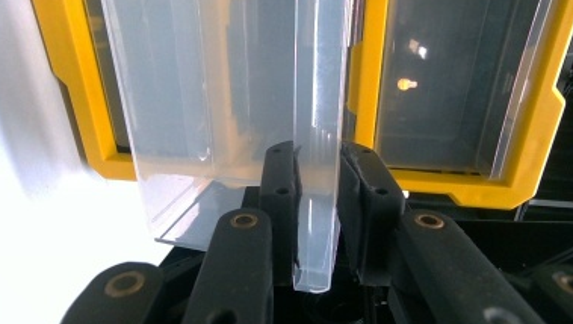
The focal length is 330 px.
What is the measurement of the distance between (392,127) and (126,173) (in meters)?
0.191

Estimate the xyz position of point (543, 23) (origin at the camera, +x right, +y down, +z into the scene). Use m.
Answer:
(0.136, -0.073, 0.170)

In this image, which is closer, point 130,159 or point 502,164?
point 502,164

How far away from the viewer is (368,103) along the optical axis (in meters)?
0.199

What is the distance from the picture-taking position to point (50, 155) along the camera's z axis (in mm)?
222

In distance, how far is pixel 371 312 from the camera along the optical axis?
110.2 centimetres

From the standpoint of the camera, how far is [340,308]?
118.2cm

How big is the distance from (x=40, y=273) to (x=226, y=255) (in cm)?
22.5

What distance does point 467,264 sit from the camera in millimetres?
60

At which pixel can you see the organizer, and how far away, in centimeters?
(534, 132), 18.4 centimeters

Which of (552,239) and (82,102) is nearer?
(82,102)

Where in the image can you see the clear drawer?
[198, 94]

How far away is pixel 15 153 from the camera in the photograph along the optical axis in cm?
19.8

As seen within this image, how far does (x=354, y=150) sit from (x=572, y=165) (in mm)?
2376

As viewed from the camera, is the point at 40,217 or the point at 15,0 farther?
the point at 40,217

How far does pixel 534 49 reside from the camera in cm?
17.5

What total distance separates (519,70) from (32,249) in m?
0.316

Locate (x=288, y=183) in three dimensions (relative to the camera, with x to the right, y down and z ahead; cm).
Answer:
(0.0, 0.6, 8.6)

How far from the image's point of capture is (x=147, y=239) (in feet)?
1.110
